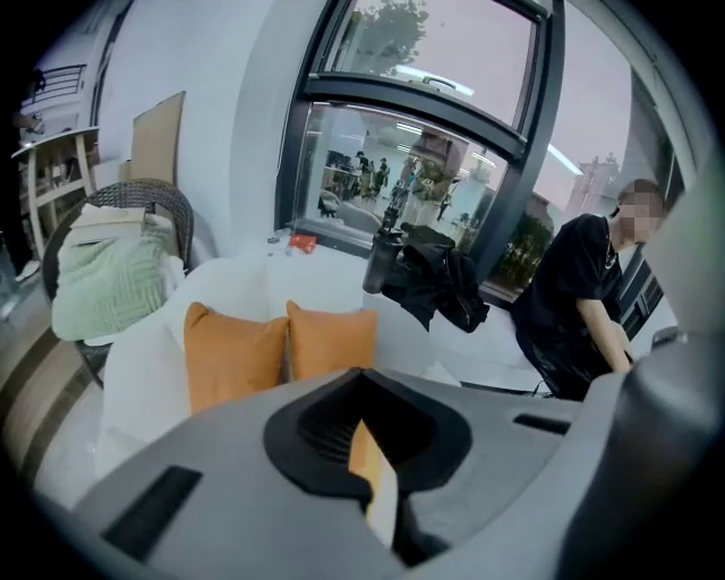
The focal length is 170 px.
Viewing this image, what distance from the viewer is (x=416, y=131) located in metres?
0.541

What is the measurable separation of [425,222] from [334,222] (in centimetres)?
46.4

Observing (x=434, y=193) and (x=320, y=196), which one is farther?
(x=320, y=196)

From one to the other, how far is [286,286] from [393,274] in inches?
15.28

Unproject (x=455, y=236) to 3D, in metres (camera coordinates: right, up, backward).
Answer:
(0.461, 0.247, -0.755)

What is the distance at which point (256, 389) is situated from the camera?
21.2 centimetres

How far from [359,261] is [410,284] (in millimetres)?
269

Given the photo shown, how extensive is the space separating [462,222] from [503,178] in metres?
0.268

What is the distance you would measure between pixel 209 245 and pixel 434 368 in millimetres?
895

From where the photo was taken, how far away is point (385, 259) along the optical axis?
19.77 inches

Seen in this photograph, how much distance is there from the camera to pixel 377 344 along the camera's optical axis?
415 millimetres

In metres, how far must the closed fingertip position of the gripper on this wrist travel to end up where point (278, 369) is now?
0.225

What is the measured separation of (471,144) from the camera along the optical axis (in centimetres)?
49.8

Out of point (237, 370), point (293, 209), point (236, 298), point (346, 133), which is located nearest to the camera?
point (237, 370)

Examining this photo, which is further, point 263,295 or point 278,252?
point 278,252

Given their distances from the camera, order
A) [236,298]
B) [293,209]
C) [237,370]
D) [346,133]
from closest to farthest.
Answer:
[237,370] < [236,298] < [346,133] < [293,209]

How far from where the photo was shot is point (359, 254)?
0.767 metres

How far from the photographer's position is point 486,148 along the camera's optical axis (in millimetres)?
483

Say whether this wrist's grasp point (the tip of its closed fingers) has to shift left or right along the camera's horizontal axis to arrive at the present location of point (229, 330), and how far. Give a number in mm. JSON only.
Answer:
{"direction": "left", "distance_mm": 213}

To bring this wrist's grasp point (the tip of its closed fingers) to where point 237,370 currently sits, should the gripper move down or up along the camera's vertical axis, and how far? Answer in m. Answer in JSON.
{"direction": "down", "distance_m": 0.070}

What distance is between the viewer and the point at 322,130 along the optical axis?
0.623 meters

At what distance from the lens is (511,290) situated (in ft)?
2.511

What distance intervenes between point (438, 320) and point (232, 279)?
617mm

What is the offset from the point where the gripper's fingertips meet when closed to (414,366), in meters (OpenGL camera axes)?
(0.133, -0.161, -0.313)

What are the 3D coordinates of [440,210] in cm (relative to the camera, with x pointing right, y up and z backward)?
(36.3, 35.4, -71.1)

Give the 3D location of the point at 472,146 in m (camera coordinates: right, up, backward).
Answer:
(0.452, 0.568, -0.503)

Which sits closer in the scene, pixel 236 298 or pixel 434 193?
pixel 236 298
